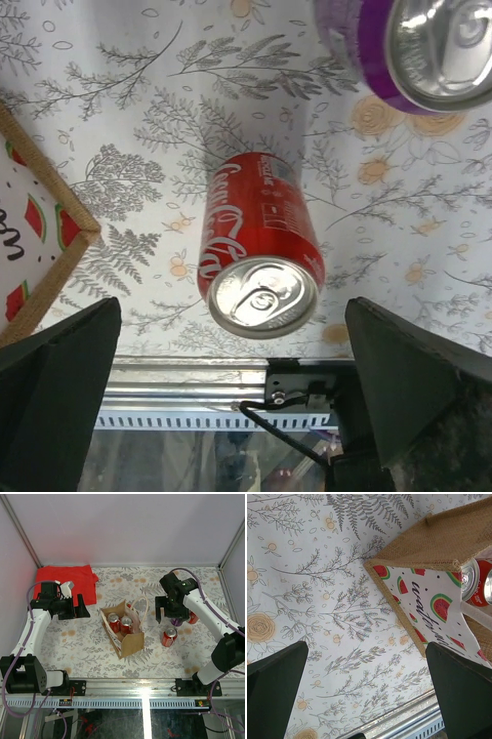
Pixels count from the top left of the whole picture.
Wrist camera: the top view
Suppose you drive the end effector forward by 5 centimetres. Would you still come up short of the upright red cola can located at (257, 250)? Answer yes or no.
No
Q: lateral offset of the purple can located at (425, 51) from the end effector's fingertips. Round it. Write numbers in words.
Six centimetres right
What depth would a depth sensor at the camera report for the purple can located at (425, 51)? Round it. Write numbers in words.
Thirteen centimetres
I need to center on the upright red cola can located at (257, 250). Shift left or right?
Right
